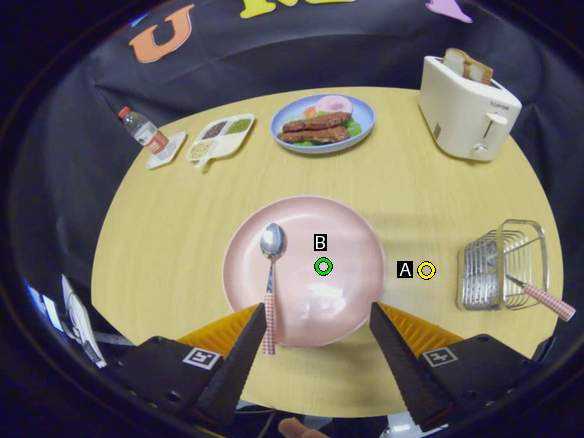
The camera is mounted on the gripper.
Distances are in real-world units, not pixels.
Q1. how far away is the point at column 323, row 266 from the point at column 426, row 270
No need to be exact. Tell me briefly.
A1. I get 132 mm.

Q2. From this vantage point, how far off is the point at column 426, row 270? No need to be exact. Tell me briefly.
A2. It's roughly 213 mm from the lens.

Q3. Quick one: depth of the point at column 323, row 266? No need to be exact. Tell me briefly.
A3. About 248 mm.

